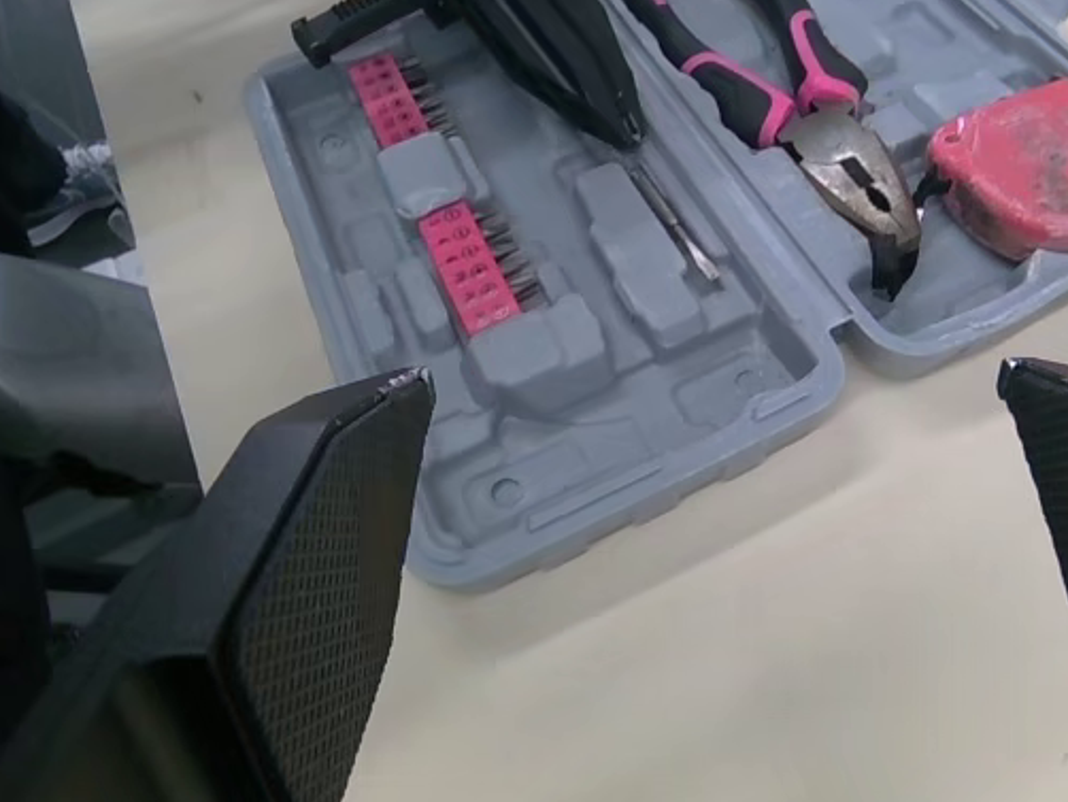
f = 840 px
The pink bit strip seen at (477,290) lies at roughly 23.5 cm from the camera.
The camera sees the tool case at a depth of 22.5 cm.
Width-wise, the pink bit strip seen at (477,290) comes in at 1.6 cm.
